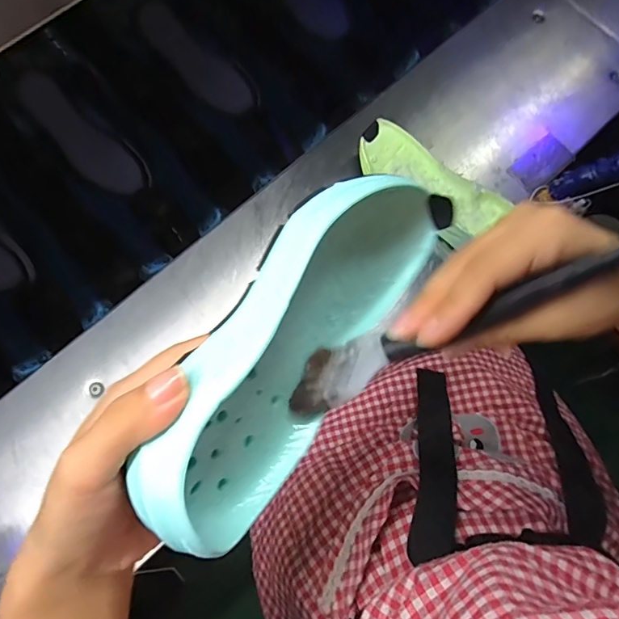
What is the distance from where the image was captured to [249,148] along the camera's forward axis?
0.641 meters

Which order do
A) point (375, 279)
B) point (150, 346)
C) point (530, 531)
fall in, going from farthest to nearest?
point (150, 346)
point (530, 531)
point (375, 279)

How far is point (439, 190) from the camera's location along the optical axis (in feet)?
1.860

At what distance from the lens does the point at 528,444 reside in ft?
1.468

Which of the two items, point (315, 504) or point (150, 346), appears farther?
point (150, 346)

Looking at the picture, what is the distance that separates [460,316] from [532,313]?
39 mm

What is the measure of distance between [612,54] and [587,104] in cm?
11.4

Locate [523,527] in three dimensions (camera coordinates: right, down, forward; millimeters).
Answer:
(168, 171, 353)

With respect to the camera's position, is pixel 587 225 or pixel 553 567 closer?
pixel 587 225

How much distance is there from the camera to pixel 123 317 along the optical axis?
517 mm

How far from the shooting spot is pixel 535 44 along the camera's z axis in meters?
0.645

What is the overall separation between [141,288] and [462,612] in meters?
0.443

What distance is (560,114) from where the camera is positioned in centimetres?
61.2

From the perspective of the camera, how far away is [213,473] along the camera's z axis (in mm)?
197

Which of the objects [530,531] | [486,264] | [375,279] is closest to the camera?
[486,264]

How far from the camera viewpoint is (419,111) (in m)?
0.607

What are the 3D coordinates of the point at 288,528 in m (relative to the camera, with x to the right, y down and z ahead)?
(-0.021, 0.211, 0.435)

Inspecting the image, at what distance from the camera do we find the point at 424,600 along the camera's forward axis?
262mm

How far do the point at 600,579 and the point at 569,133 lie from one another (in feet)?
1.787

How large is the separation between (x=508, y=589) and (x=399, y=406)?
288 mm

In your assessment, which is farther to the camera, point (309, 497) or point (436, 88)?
point (436, 88)

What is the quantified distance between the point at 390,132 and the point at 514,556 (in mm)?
464

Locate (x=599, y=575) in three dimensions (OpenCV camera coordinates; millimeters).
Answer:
(178, 163, 275)
